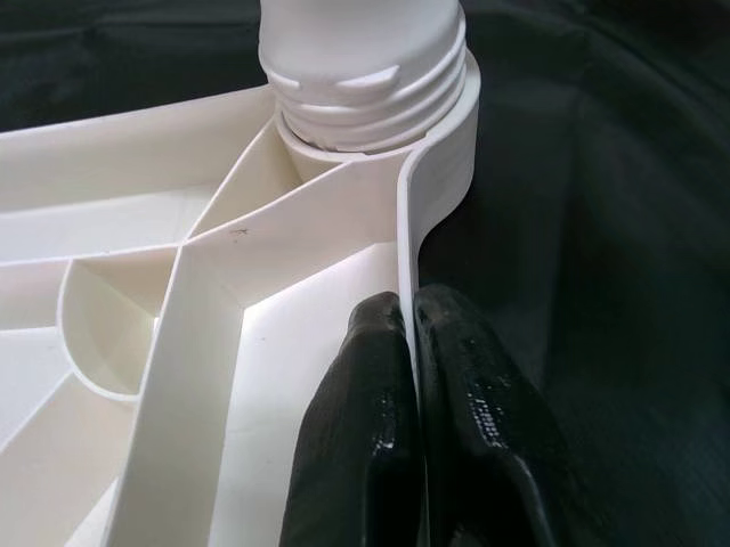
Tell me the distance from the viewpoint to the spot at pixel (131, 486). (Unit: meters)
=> 0.105 m
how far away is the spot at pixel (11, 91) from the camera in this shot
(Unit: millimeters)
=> 283 mm
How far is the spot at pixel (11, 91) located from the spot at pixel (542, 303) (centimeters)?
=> 33.2 cm
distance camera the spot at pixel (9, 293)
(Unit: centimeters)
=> 16.5 cm
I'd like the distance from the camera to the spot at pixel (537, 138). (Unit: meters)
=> 0.174 m
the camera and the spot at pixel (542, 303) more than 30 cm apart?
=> no
